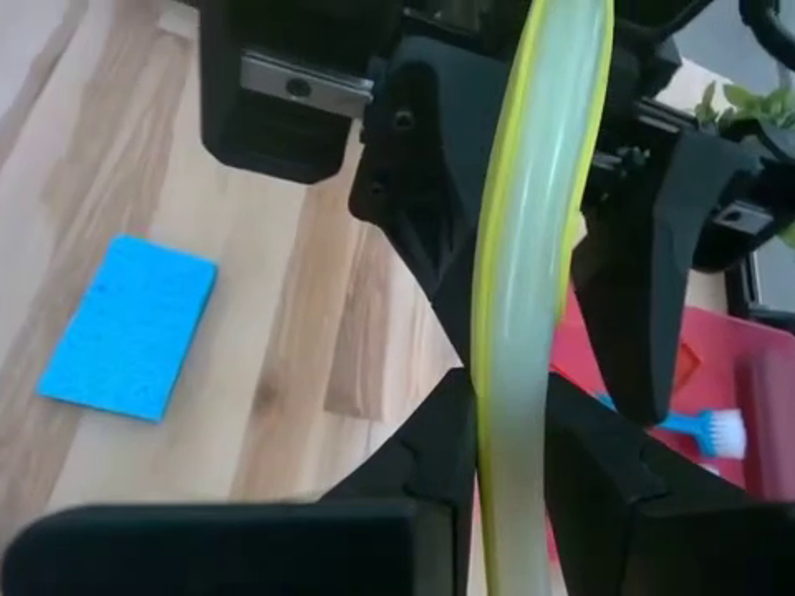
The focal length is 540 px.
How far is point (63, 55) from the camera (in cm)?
36.1
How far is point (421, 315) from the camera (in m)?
0.395
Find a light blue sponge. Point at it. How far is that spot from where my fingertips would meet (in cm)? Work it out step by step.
Where the fingertips would meet: pixel (505, 394), depth ≈ 10.9 cm
Light blue sponge: pixel (113, 370), depth ≈ 29.8 cm
Forward = object depth - fingertip depth = 29.8 - 10.9 = 18.9 cm
Right of the fingertips ≈ -20.1 cm
Down from the fingertips ≈ 1.9 cm
Total distance = √(forward² + right² + down²) = √(18.9² + (-20.1)² + 1.9²) = 27.7 cm
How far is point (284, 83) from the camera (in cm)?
15.8
